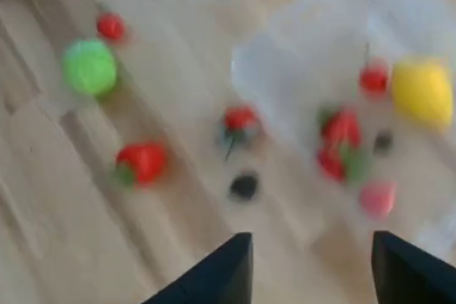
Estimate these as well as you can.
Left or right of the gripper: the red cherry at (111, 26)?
left
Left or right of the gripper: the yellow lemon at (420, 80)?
right
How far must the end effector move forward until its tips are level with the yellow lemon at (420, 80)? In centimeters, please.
21.4 cm
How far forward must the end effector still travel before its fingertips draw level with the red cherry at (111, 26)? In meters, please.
0.315 m
